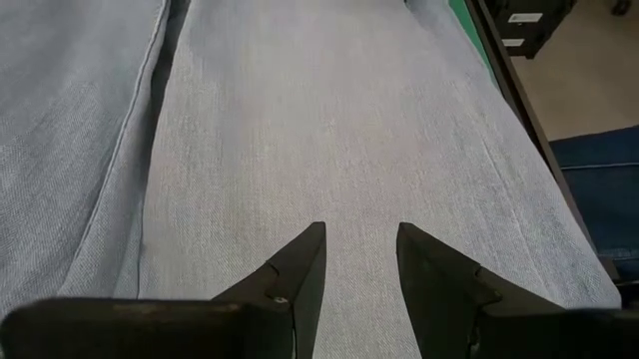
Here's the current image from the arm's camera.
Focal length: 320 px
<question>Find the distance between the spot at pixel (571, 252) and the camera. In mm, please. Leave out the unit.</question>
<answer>186</answer>
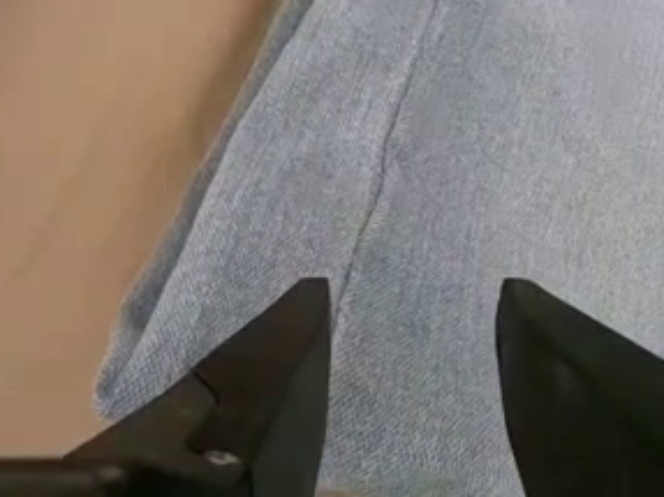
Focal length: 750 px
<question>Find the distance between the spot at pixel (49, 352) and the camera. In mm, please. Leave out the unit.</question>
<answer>196</answer>
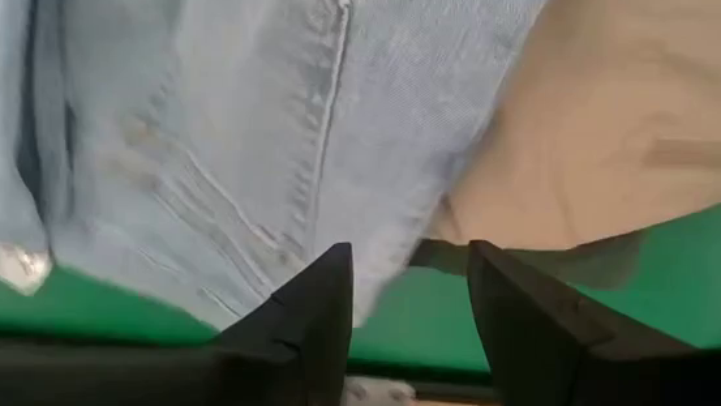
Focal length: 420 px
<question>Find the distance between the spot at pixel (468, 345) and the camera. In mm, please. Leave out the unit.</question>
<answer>342</answer>
